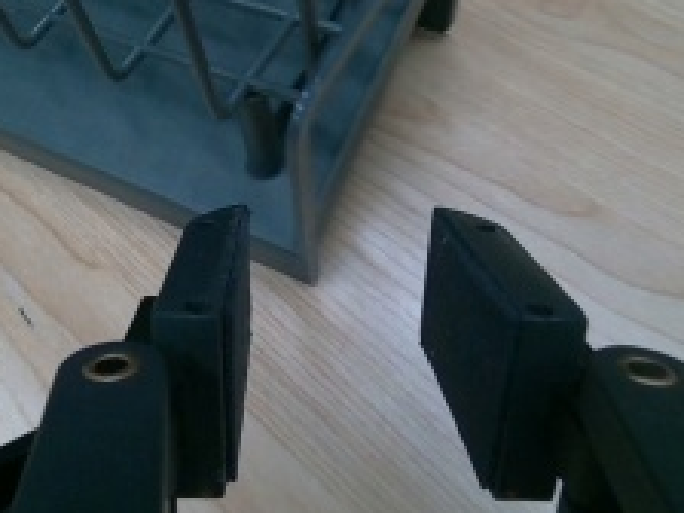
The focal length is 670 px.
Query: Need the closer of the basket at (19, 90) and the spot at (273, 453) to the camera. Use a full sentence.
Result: Looking at the basket at (19, 90) and the spot at (273, 453), the camera sits closer to the spot at (273, 453).
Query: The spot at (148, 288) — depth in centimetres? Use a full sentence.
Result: From where the picture was taken, the spot at (148, 288) is about 16.6 cm away.
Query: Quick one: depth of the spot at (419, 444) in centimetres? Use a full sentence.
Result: The camera is separated from the spot at (419, 444) by 14.6 cm.
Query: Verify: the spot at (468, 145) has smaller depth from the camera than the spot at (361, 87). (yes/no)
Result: no
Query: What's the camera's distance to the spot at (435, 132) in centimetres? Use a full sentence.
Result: The distance from the camera to the spot at (435, 132) is 18.5 cm.
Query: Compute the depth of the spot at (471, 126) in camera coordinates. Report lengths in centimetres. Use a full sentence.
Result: The distance from the camera to the spot at (471, 126) is 18.5 cm.
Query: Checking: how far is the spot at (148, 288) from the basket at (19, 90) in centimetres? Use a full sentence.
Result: The distance separating the spot at (148, 288) and the basket at (19, 90) is roughly 6.6 cm.
